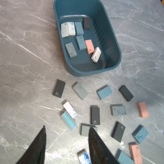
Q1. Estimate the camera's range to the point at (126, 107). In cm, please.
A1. 32.2 cm

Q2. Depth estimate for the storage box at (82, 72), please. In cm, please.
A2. 22.6 cm

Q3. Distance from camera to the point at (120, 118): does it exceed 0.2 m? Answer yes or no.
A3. yes

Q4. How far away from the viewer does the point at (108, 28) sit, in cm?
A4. 29.9 cm

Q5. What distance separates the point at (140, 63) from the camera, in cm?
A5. 38.6 cm

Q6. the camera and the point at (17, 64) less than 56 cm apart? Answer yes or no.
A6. yes

